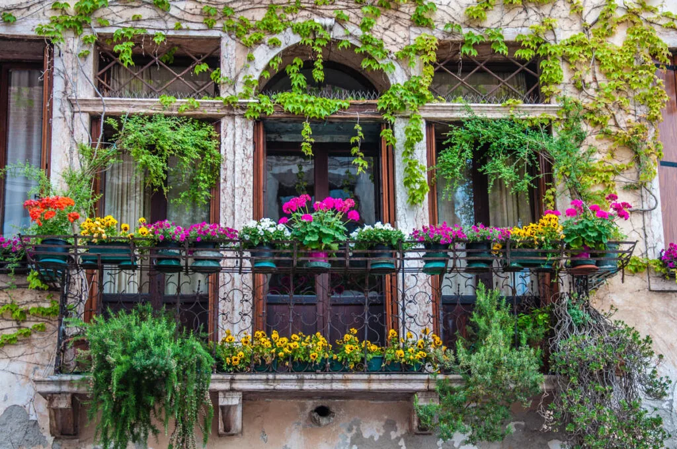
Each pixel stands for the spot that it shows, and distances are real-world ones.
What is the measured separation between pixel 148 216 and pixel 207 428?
2.70m

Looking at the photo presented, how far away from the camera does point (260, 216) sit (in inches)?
371

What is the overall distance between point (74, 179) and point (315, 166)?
2.47 meters

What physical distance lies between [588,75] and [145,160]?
4378 millimetres

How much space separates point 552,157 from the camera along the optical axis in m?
9.52

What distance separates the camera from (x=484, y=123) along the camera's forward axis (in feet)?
31.8

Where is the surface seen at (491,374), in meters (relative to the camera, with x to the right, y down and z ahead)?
(1.24, 1.21, 8.02)

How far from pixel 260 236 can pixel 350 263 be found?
2.86 feet

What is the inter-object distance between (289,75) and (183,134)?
4.47 ft

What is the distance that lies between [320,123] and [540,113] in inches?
84.7

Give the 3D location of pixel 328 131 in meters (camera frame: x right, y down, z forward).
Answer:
(-0.10, -0.94, 9.98)

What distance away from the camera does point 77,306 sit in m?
8.79

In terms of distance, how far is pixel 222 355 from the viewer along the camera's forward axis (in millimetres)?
8344

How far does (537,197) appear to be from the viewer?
381 inches

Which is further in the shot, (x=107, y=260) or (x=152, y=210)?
(x=152, y=210)

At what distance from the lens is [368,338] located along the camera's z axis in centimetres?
936

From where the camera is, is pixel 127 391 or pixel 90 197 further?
pixel 90 197

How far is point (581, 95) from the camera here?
31.8ft

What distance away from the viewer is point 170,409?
25.3 feet

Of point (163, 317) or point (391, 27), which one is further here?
point (391, 27)

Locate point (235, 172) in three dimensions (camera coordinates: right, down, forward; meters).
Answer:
(-0.96, -0.49, 9.29)
